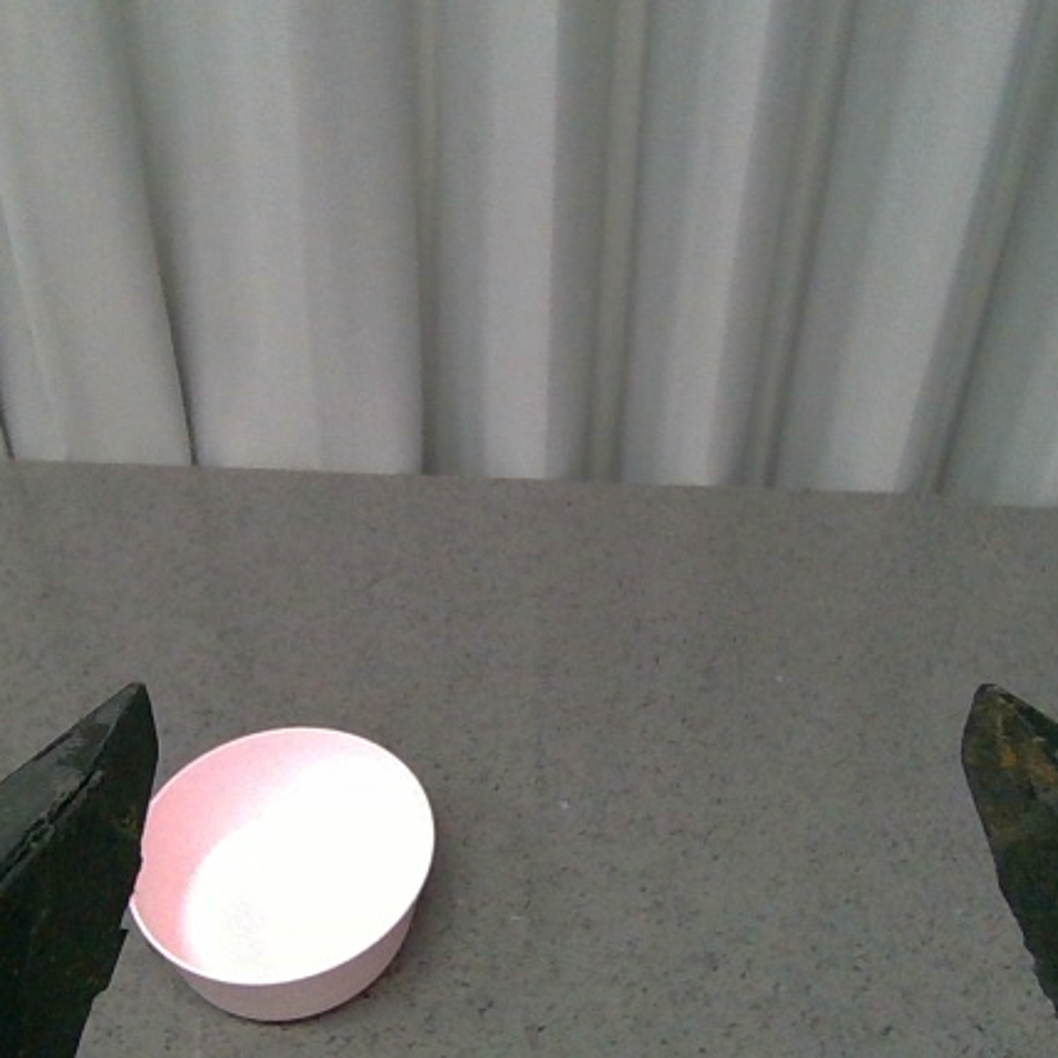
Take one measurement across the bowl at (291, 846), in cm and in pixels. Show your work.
Actual span ~ 12.2 cm
Edges: (253, 1019), (310, 730)
Span in pixels = sqrt((310 - 253)**2 + (1019 - 730)**2) = 295 px
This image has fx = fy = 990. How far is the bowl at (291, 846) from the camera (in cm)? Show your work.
Depth = focal length * actual span / span in pixels = 990 * 12.2 / 295 = 40.9 cm
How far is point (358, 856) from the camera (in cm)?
43.3
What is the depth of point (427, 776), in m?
0.48
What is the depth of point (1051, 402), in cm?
68.2
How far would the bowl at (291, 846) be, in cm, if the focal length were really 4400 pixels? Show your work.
Depth = focal length * actual span / span in pixels = 4400 * 12.2 / 295 = 182.0 cm
